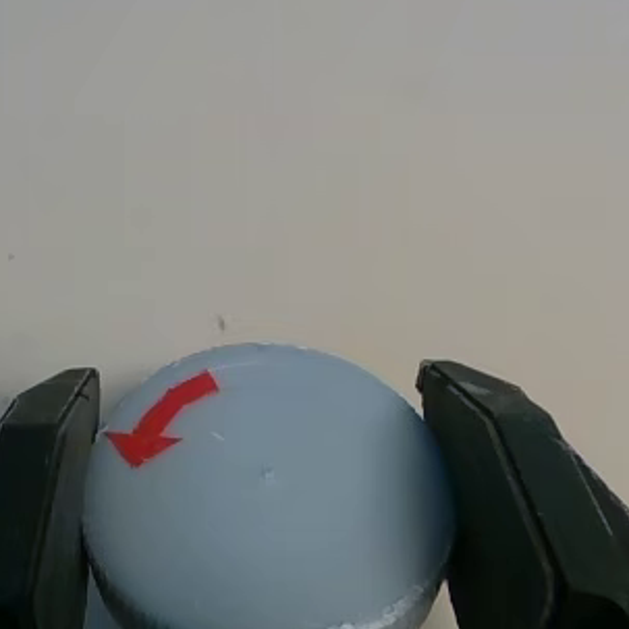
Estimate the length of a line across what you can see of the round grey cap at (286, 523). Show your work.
True size ≈ 4.8 cm
Edges: (88, 484), (446, 556)
Size in the image = sqrt((446 - 88)^2 + (556 - 484)^2) = 365 px
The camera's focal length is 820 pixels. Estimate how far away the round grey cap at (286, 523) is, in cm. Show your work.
Distance = focal length * true size / size in the image = 820 * 4.8 / 365 = 10.8 cm
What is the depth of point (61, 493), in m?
0.097
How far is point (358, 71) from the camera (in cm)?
20.7
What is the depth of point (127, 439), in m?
0.114
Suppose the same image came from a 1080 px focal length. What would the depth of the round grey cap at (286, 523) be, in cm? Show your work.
Distance = focal length * true size / size in the image = 1080 * 4.8 / 365 = 14.2 cm
